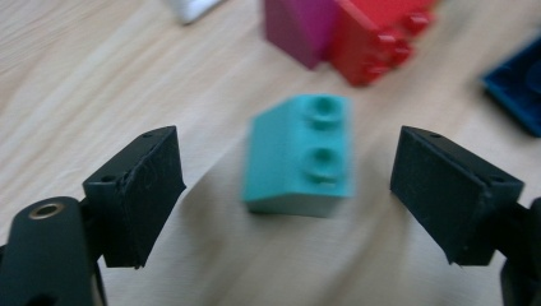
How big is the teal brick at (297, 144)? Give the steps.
True span ≈ 4.0 cm
Edge pixels: (297, 96), (297, 214)
Span in pixels = 214 - 96 = 118 px
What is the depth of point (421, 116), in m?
0.11
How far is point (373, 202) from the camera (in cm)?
10.1
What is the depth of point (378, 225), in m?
0.10
